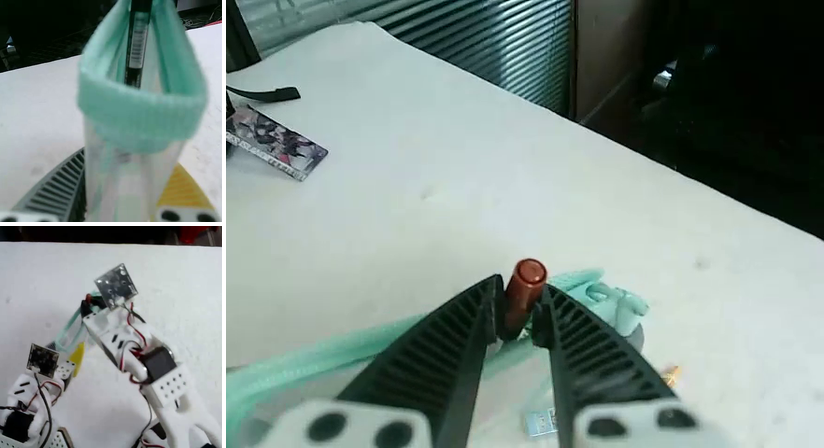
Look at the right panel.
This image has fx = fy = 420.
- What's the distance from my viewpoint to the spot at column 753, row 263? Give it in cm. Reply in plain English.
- The spot at column 753, row 263 lies at roughly 41.2 centimeters from the camera.
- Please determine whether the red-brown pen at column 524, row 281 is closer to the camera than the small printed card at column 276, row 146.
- Yes.
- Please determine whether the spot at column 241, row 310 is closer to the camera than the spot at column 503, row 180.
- Yes.
